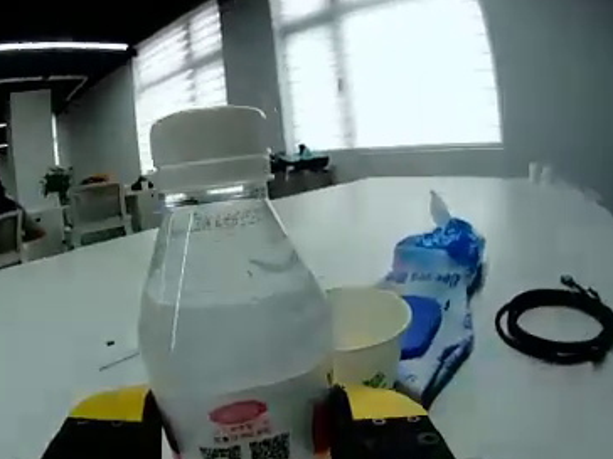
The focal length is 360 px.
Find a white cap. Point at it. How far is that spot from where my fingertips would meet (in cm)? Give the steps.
Where the fingertips would meet: pixel (247, 360), depth: about 12.4 cm
White cap: pixel (206, 148), depth: about 8.5 cm
Ahead = object depth - fingertip depth = 8.5 - 12.4 = -3.9 cm
Right of the fingertips: about -0.9 cm
Down from the fingertips: about -6.9 cm
Total distance = sqrt(ahead^2 + right^2 + down^2) = sqrt((-3.9)^2 + (-0.9)^2 + (-6.9)^2) = 8.0 cm
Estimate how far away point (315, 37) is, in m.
2.593
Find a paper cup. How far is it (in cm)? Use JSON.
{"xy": [371, 318], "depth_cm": 18.9}
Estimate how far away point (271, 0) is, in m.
2.771
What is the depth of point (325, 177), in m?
2.528
